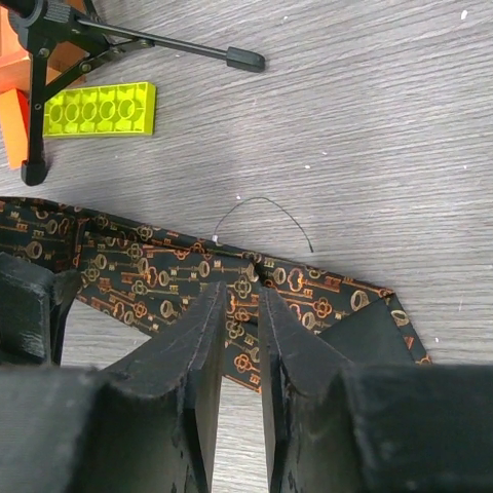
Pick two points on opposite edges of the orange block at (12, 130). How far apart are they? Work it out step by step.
Actual size ≈ 5.7 cm
Opposite edges: (12, 89), (12, 168)
Apparent size = 168 - 89 = 79 px
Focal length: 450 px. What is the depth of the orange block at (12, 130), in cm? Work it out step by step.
Distance from the camera = focal length * actual size / apparent size = 450 * 5.7 / 79 = 32.5 cm
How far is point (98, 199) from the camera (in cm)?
31.2
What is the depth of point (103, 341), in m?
0.310
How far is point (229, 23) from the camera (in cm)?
26.6
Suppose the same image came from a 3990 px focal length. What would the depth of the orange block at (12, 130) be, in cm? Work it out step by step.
Distance from the camera = focal length * actual size / apparent size = 3990 * 5.7 / 79 = 287.9 cm
